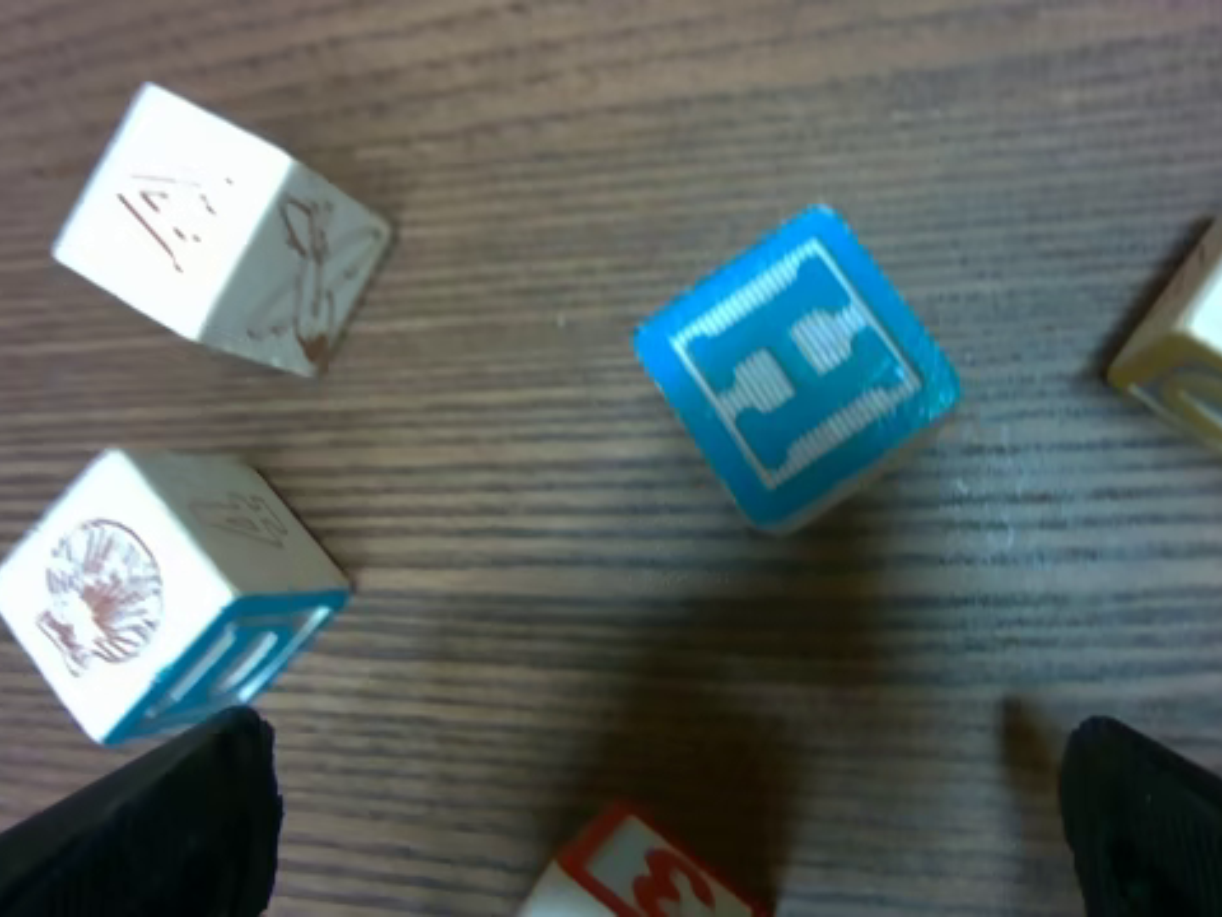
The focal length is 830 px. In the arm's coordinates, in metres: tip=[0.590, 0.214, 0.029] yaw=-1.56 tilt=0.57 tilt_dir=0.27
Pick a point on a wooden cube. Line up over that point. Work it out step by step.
Wooden cube: at (212, 230)
Going straight down, the gripper lands at: (723, 705)
Offset right in the picture ~ -0.072 m
Offset up in the picture ~ 0.070 m
Picture right, in the arm's axes = (cos(yaw), sin(yaw)) = (cos(-1.56), sin(-1.56)) = (0.011, -1.000)
Picture up, in the arm's axes = (-sin(yaw), cos(yaw)) = (1.000, 0.011)
Move = offset right * picture right + offset up * picture up = -0.072 * (0.011, -1.000) + 0.070 * (1.000, 0.011) = (0.069, 0.073) m
Target = tip + move = (0.590, 0.214) + (0.069, 0.073) = (0.659, 0.287) m
Distance to move = sqrt(0.069**2 + 0.073**2) = 0.100 m
Lined up to begin with (within 0.02 m)? 0.100 >= 0.02, so no
